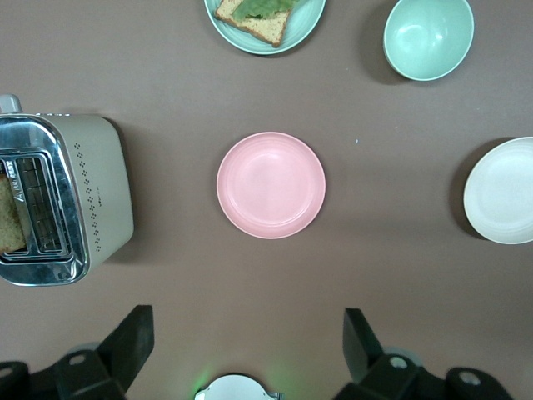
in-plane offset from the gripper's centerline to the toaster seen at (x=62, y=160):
0.271 m left; 0.097 m up
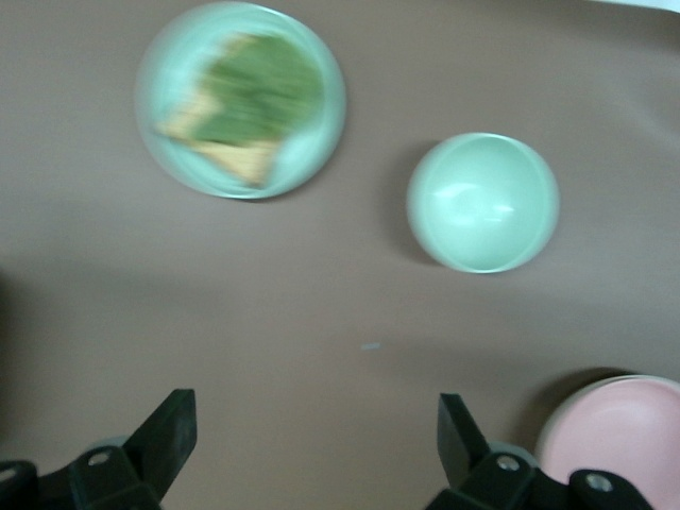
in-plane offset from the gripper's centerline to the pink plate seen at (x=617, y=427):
0.306 m right; 0.143 m down
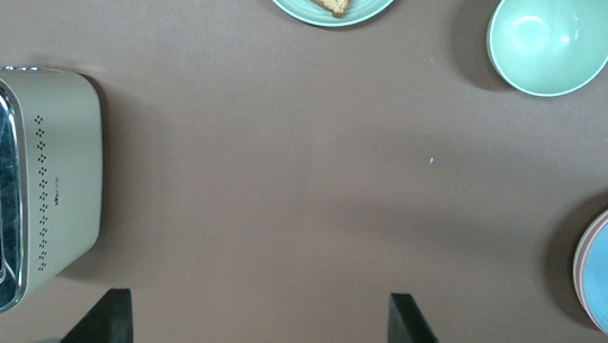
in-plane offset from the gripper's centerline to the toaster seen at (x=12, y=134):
0.249 m left; 0.056 m up
